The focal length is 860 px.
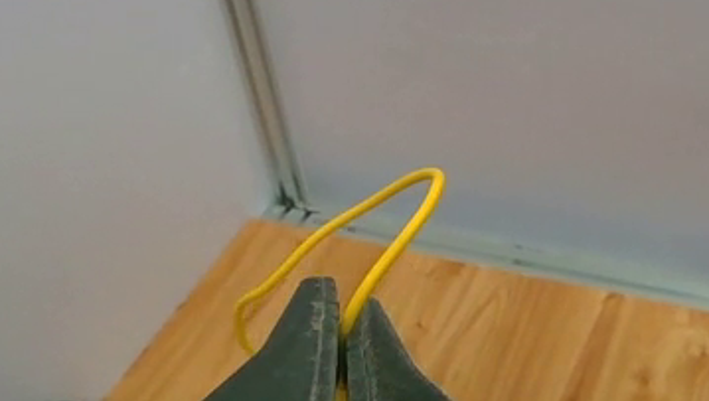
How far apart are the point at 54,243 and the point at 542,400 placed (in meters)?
0.475

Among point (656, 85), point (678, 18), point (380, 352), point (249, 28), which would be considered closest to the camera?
point (380, 352)

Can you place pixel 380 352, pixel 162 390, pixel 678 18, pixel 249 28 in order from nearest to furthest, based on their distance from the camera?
pixel 380 352 < pixel 678 18 < pixel 162 390 < pixel 249 28

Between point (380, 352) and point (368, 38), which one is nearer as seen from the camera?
point (380, 352)

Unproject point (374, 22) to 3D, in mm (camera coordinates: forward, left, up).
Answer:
(905, -21, 188)

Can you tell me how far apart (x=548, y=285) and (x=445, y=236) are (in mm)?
166

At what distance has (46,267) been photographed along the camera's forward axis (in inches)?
30.84

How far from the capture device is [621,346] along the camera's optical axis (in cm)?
82.5

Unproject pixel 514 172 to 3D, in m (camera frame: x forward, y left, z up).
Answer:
(0.951, -0.177, 0.031)

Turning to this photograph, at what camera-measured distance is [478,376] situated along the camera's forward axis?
0.825 meters

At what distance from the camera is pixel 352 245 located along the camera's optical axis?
100.4cm

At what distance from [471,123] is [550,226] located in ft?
0.509

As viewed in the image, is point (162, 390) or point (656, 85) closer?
point (656, 85)

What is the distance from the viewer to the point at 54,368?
0.812 meters

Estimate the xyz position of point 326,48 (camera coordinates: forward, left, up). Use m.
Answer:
(0.953, 0.031, 0.169)

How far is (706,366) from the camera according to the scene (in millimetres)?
790

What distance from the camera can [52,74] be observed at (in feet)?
2.462

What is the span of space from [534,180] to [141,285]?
0.442 m

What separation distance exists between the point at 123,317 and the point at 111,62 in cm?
26.6

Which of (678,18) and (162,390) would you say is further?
(162,390)

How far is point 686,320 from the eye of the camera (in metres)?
0.835

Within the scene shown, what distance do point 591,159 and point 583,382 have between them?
236 millimetres

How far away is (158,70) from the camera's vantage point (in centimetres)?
87.2
